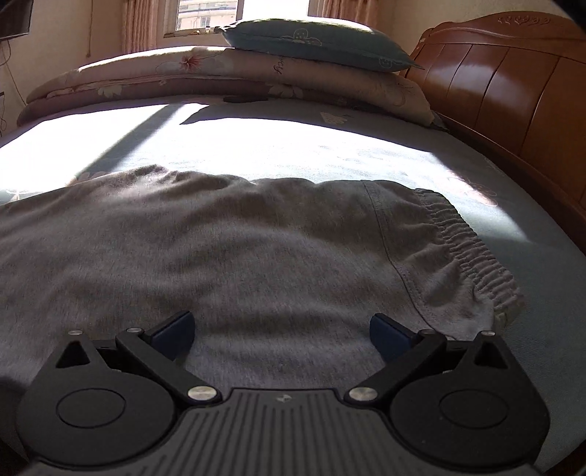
**Question:** How far off is the point at (165, 154) from whoever took this picture (m)? Return JSON.
**Answer:** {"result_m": 0.35}

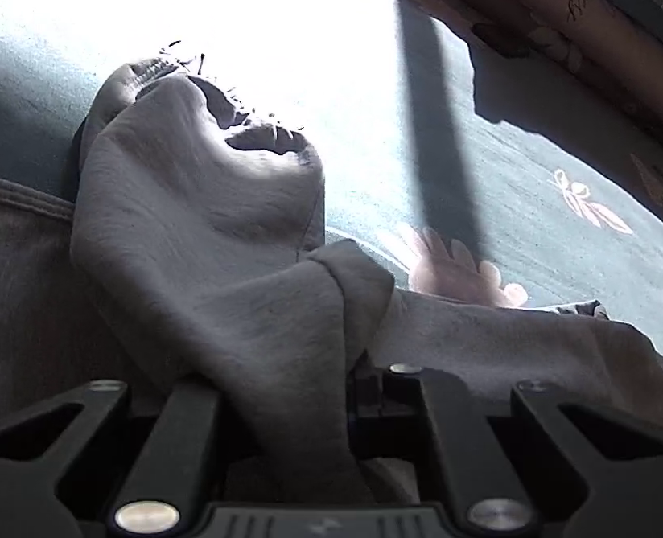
**Question:** How far off is the point at (571, 117) from whoever took this picture (m)? Return JSON.
**Answer:** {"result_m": 0.80}

